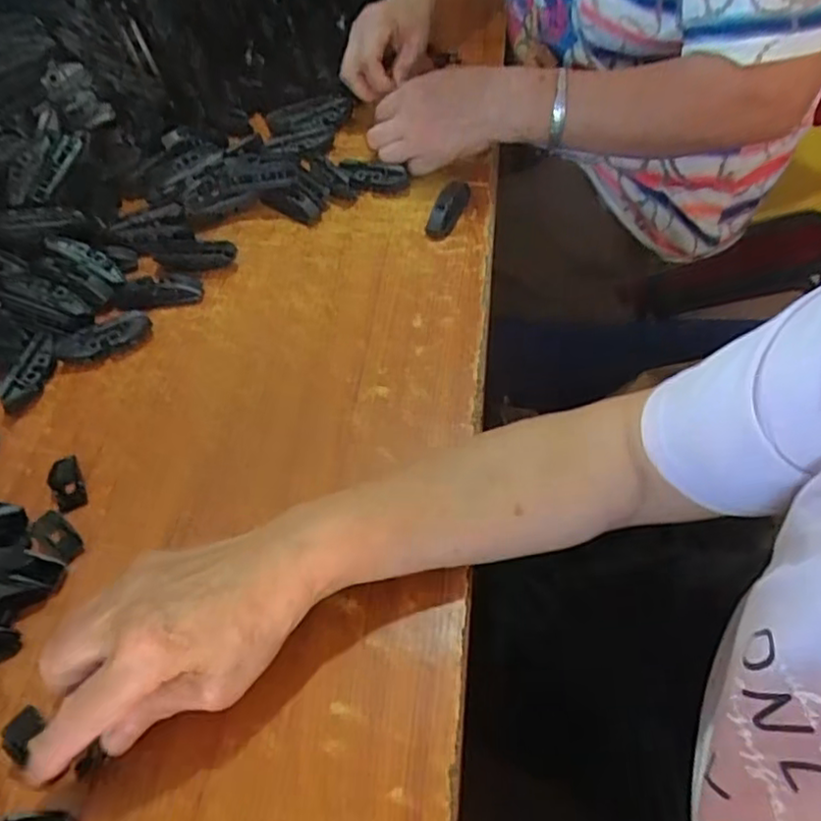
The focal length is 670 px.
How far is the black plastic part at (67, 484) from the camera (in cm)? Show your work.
Edge pixels: (58, 459), (75, 510)
True span ≈ 3.5 cm
Span in the image = √((75 - 58)² + (510 - 459)²) = 54 px
Depth = focal length × true span / span in the image = 670 × 3.5 / 54 = 43.4 cm
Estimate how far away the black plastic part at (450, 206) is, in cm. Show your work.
Edge pixels: (464, 181), (430, 238)
True span ≈ 5.8 cm
Span in the image = √((464 - 430)² + (238 - 181)²) = 66 px
Depth = focal length × true span / span in the image = 670 × 5.8 / 66 = 58.9 cm
